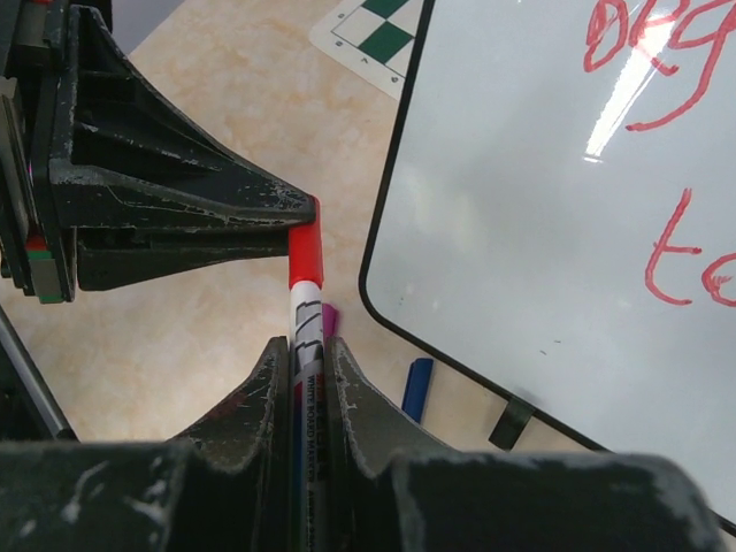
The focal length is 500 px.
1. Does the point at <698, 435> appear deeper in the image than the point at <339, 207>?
No
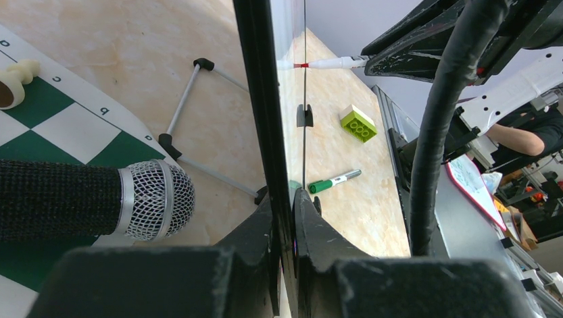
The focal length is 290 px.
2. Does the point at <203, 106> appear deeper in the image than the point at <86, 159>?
Yes
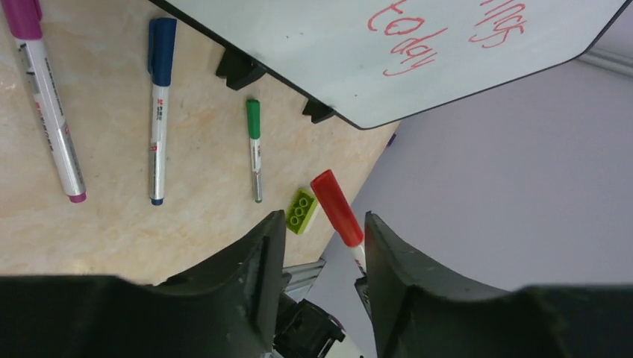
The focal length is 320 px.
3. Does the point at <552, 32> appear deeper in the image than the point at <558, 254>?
No
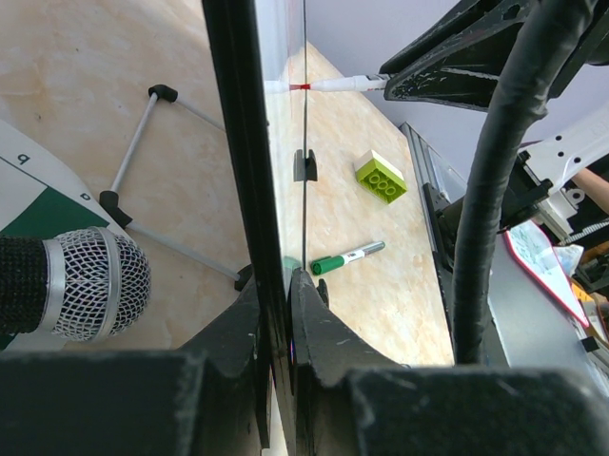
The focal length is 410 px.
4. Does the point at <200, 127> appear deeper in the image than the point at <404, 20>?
No
